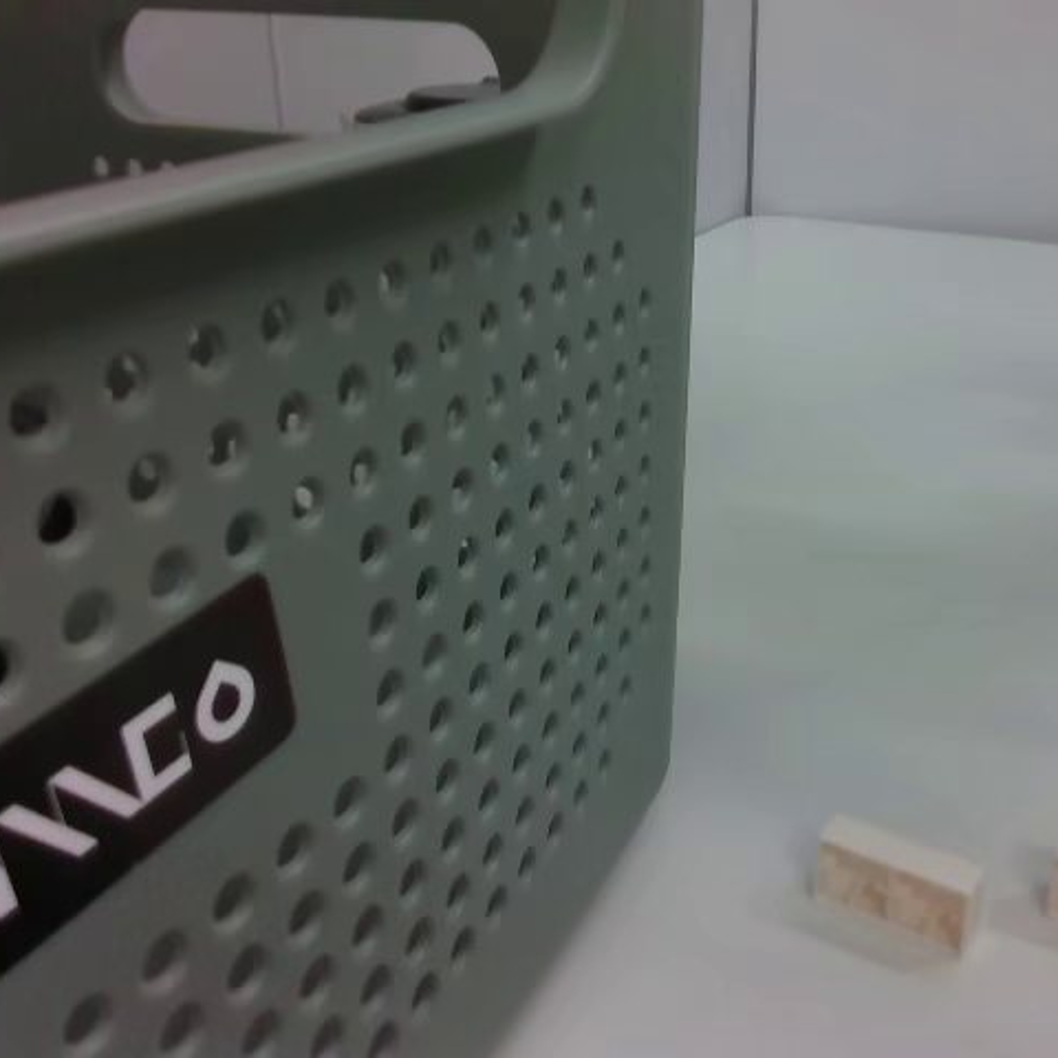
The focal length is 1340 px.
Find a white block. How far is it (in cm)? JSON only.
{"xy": [880, 876], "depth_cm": 26.0}
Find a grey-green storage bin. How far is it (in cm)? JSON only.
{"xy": [331, 406], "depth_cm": 15.0}
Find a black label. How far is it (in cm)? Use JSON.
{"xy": [111, 772], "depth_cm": 13.0}
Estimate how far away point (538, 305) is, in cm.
18.9
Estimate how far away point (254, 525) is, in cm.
14.2
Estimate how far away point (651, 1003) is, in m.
0.245
